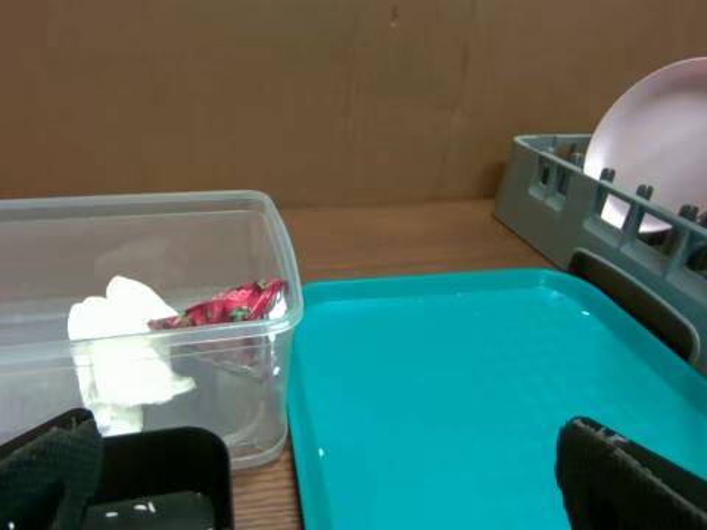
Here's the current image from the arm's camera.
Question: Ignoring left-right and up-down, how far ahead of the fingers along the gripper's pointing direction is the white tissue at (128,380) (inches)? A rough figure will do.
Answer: ~5 in.

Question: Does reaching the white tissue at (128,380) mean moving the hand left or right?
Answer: Left.

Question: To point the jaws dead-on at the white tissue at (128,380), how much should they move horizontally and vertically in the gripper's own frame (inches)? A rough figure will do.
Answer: Left by 4 in, then down by 3 in.

